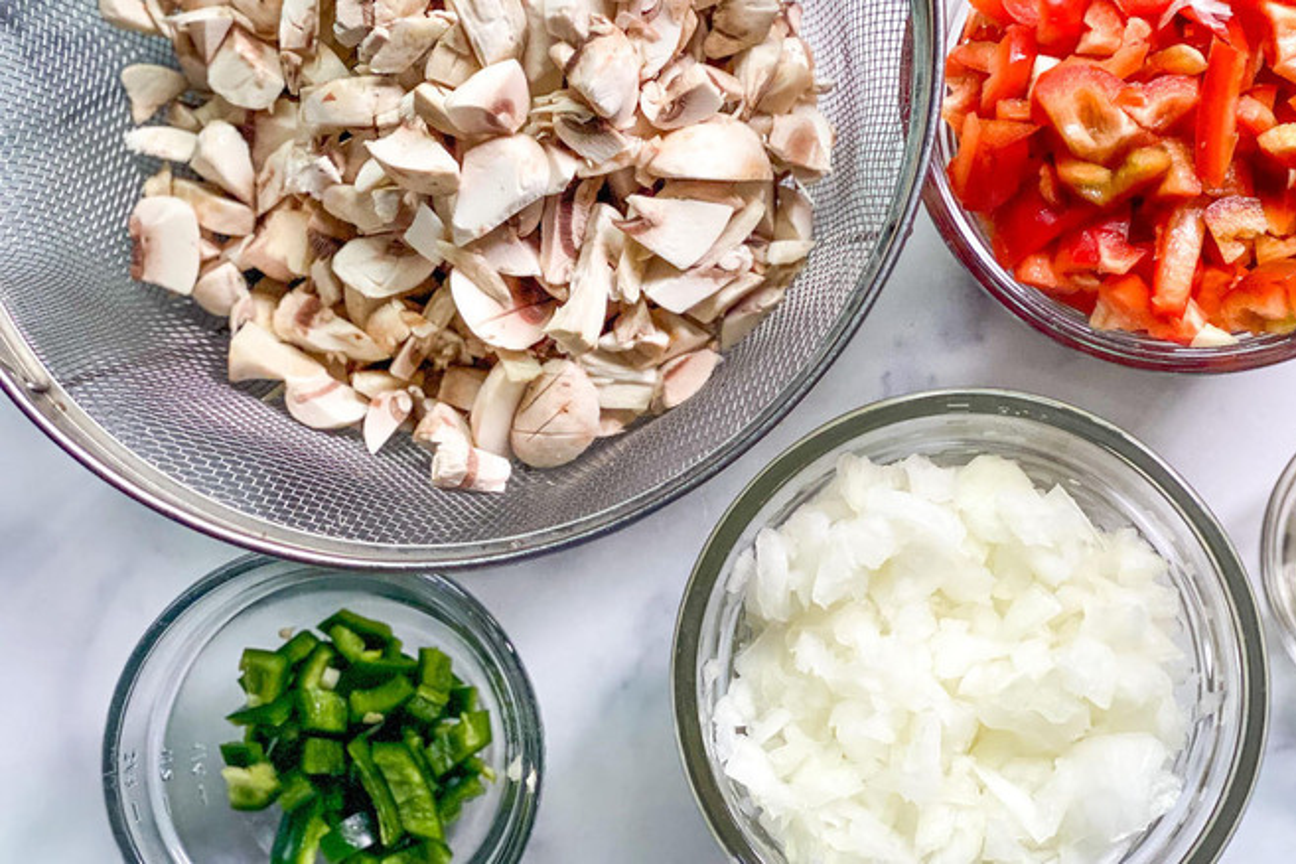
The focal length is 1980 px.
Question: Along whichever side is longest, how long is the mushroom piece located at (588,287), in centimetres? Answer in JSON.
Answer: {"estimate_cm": 3.6}

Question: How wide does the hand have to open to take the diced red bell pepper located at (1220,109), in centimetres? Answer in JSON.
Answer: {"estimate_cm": 1.0}

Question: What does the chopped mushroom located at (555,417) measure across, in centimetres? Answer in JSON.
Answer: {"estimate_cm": 2.0}

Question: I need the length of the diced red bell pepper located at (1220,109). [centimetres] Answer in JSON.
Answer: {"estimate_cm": 3.8}

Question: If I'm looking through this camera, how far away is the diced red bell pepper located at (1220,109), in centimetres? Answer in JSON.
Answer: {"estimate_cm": 47.7}

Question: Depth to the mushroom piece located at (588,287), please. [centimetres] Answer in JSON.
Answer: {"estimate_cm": 47.7}

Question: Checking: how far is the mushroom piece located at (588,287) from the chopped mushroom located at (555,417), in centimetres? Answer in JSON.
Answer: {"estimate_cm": 3.5}

